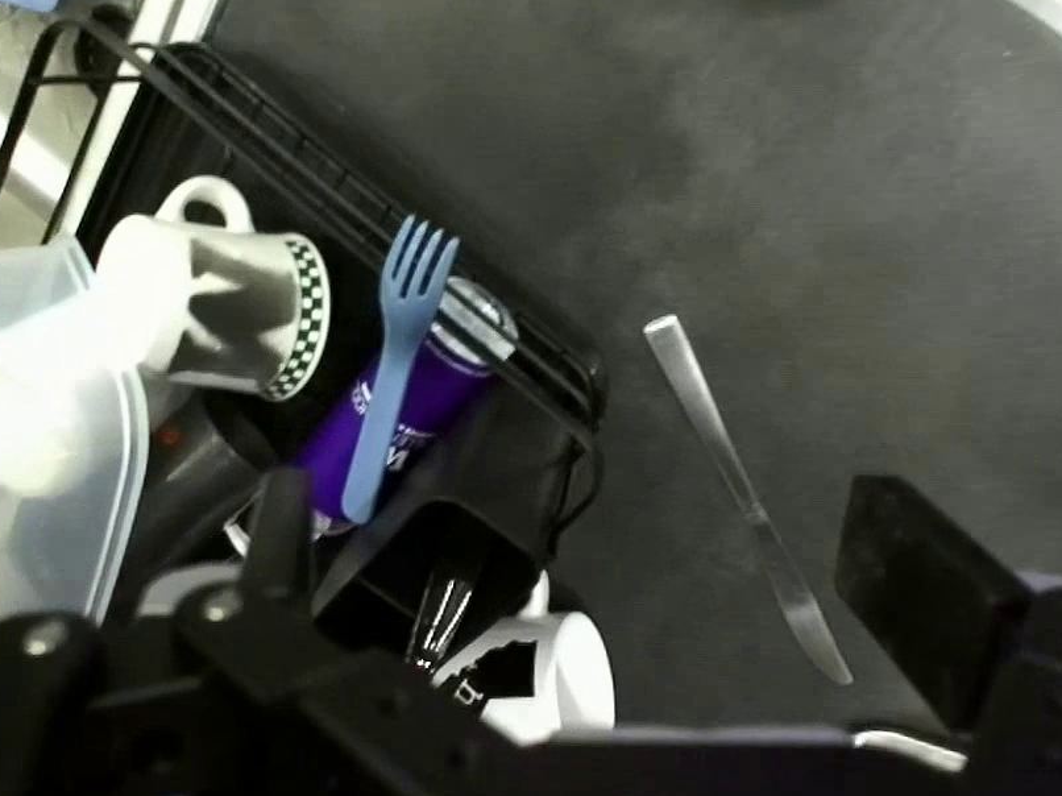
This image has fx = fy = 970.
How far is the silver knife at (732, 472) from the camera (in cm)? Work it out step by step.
Real span ≈ 22.0 cm
Opposite edges: (657, 319), (836, 681)
Span in the image = √((836 - 657)² + (681 - 319)²) = 404 px
Distance from the camera = focal length × real span / span in the image = 970 × 22.0 / 404 = 52.8 cm
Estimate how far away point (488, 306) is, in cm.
45.3
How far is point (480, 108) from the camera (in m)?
0.476
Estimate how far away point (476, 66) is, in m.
0.469
